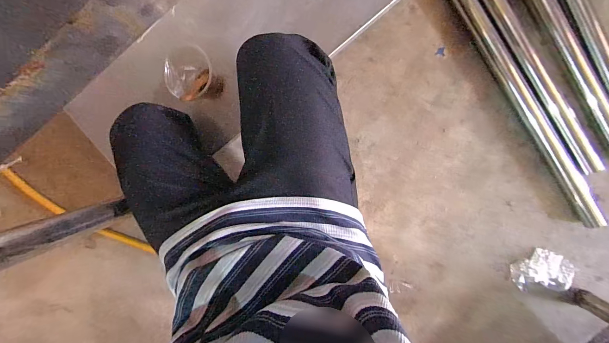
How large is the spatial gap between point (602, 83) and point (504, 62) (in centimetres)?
25.0

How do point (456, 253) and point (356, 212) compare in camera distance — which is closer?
point (356, 212)

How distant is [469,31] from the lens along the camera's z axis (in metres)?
0.735

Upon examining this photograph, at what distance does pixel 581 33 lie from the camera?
0.740 m

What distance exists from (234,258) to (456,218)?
0.676m

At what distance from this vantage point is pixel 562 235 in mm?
808

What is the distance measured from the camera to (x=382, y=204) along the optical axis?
802 millimetres

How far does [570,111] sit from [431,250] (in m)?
0.520

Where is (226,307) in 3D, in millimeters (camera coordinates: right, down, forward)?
(-113, 198, 412)

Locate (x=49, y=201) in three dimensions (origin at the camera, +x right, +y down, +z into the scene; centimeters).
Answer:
(-76.9, 9.2, 85.5)

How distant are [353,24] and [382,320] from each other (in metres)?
0.584

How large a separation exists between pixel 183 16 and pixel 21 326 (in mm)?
1066

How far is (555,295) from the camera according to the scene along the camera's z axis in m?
0.807

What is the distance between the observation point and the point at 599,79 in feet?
2.417

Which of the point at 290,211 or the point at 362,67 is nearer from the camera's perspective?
the point at 290,211

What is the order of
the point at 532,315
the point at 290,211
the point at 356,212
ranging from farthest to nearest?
the point at 532,315 > the point at 356,212 > the point at 290,211

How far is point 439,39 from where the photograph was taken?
2.465 feet

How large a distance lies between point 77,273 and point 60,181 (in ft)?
0.948

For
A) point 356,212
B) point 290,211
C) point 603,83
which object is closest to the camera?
point 290,211

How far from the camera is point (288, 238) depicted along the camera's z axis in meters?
0.387

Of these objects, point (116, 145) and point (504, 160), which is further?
point (504, 160)

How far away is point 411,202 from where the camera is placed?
31.97 inches

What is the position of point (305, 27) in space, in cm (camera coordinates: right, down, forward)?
(0.2, -32.0, 62.8)
